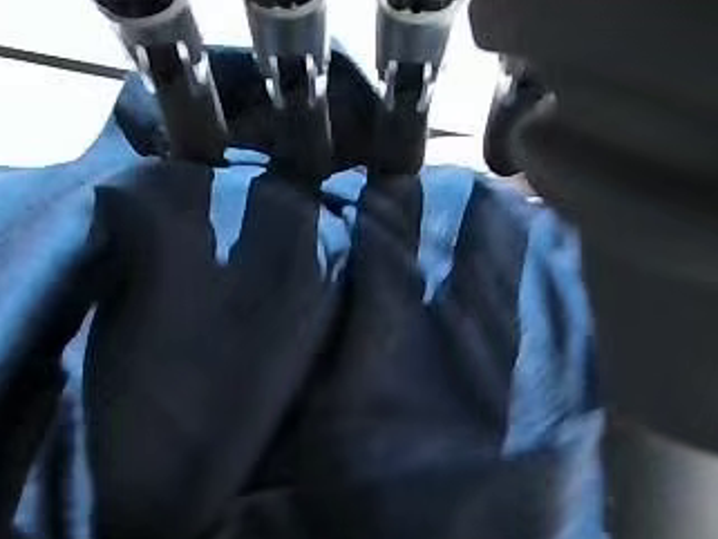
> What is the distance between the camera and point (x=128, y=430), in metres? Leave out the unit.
0.098
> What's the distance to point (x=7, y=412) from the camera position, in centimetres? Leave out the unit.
9.0
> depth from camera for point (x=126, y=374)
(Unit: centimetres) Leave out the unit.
10.4
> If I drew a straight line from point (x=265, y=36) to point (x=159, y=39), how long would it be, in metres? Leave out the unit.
0.019
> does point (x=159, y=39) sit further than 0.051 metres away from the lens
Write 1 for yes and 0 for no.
1
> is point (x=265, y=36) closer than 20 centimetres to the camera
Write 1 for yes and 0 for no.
1
